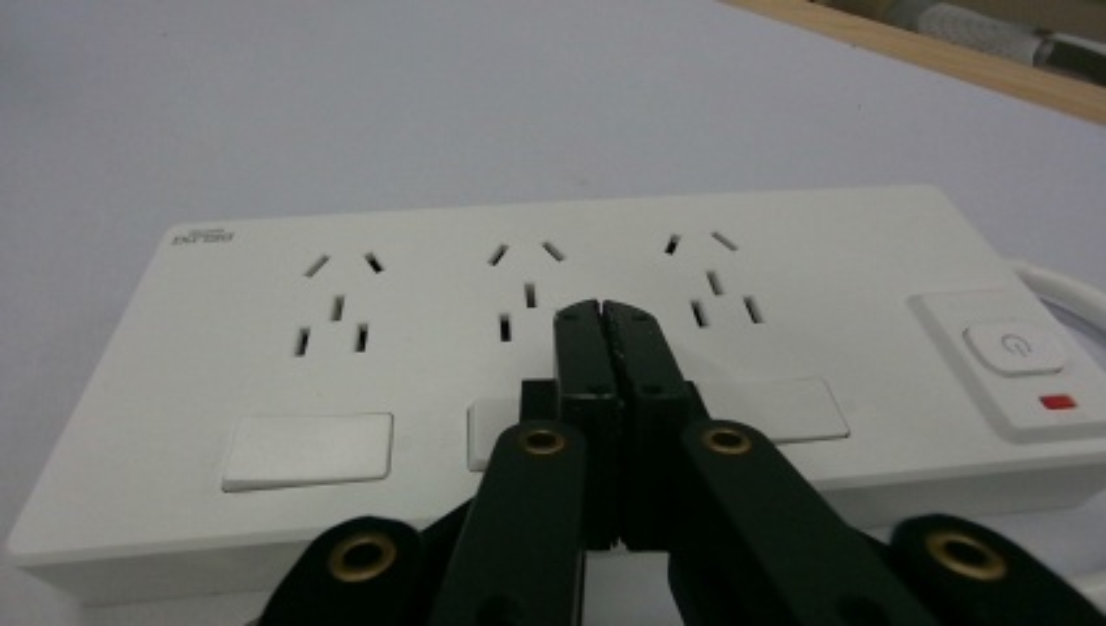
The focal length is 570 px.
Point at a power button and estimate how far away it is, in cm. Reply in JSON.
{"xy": [1016, 345], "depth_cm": 12.0}
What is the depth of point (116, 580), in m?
0.099
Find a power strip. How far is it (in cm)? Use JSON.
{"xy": [327, 345], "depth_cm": 12.0}
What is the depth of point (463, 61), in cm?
25.5
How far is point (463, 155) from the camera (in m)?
0.208
